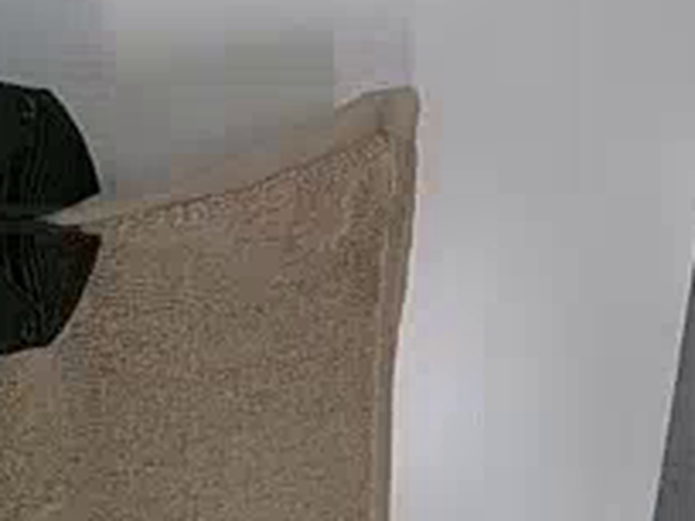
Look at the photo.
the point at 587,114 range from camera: 12 inches
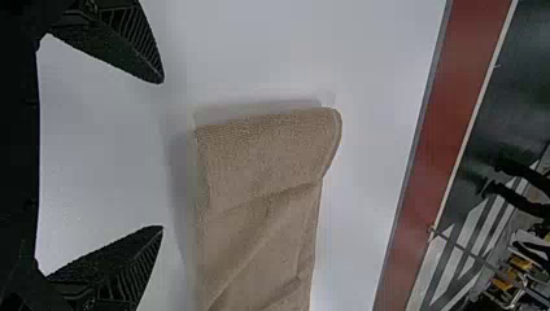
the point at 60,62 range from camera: 7 inches
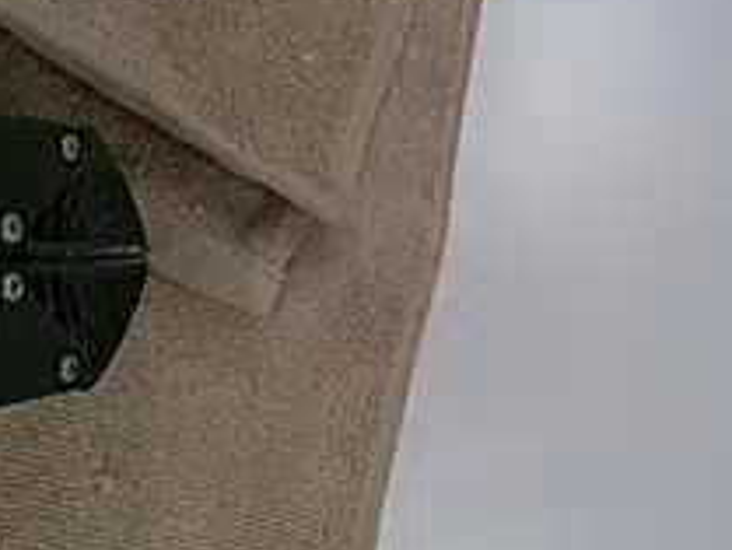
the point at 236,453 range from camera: 9 inches
